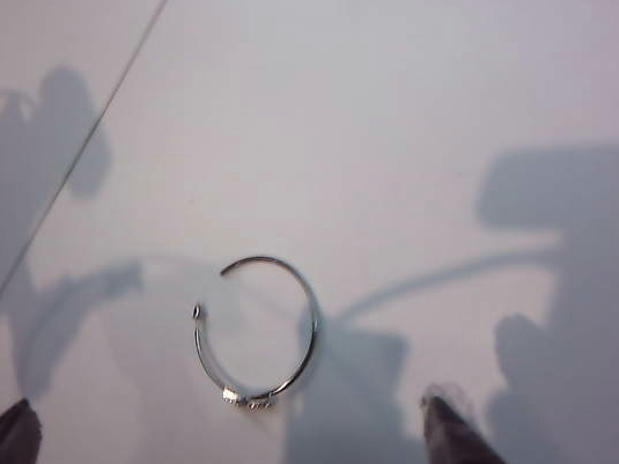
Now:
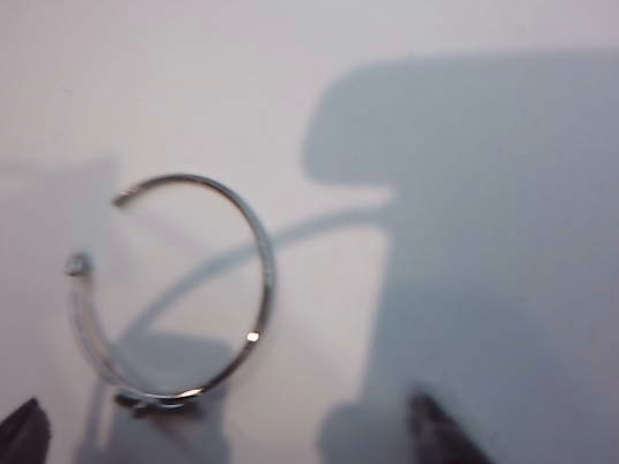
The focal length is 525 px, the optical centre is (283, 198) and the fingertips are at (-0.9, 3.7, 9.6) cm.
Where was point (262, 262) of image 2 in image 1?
[311, 313]
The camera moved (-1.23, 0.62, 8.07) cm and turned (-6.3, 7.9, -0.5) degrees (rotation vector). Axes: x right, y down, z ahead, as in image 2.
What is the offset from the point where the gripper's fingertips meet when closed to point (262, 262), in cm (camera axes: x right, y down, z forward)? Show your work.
Match in image 1: (311, 313)
Lens distortion: small
With the camera's turn undone = (311, 313) rotated by (6.3, -7.9, 0.5) degrees = (238, 254)
Shift in x = 238 - 262 = -24 px
Pixels from centre = 238 - 283 = -45 px
Depth = (focal length * move right - pixels from centre * move ahead) / shift = (525 * (-1.23) - (-45) * 8.07) / (-24) = (-645.75 - (-363.15)) / (-24) = -282.6 / (-24) = 11.8 cm
Right of the camera = (x - centre x) * depth / focal length = (262 - 283) * 11.8 / 525 = -0.5 cm
Down from the camera = (y - centre y) * depth / focal length = (262 - 198) * 11.8 / 525 = 1.4 cm
Offset = (right, down, depth) - fingertips = (-0.5, 1.4, 11.8) - (-0.9, 3.7, 9.6) = (0.4, -2.3, 2.2) cm
Between the fingers? no
